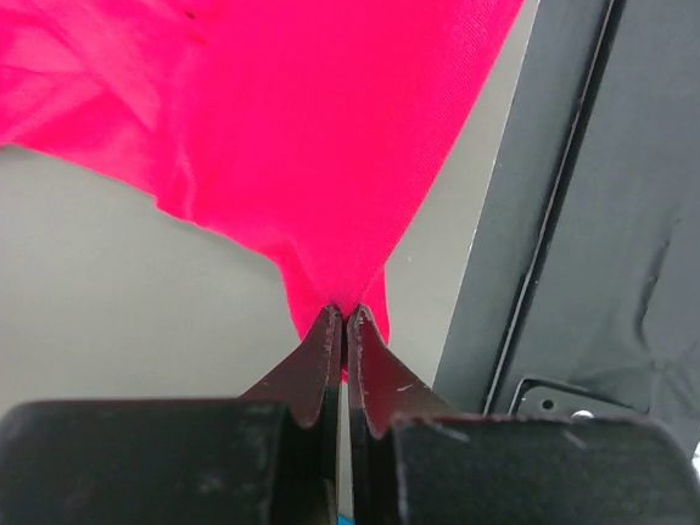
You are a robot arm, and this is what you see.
Query: What depth would a depth sensor at the camera report for the cloth at [275, 99]?
Result: 0.250 meters
Query: How far away from the viewer does pixel [210, 210] sit?
Result: 0.279 meters
Query: What's the camera's distance to pixel [627, 384]?
Result: 0.275 meters
Query: Estimate the distance from the camera to pixel [435, 188].
Result: 0.271 meters
Query: How much distance separates the camera from pixel [275, 81]?
Result: 0.250 meters
